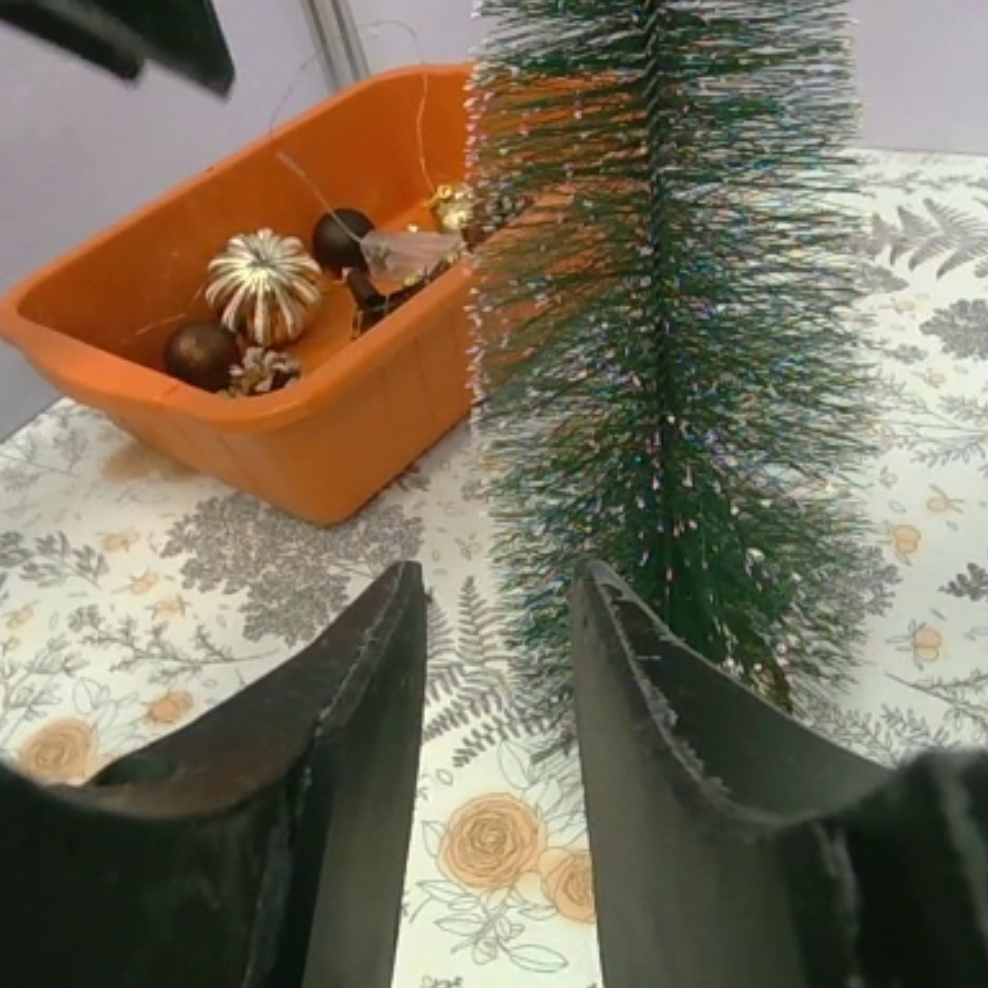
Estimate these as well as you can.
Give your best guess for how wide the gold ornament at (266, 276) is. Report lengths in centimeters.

7.1 centimeters

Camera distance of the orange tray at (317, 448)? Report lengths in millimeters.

477 millimeters

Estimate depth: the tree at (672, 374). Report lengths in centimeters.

30.0 centimeters

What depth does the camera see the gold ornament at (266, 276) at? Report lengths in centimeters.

63.9 centimeters

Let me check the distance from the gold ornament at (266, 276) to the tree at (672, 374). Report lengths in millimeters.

404 millimeters

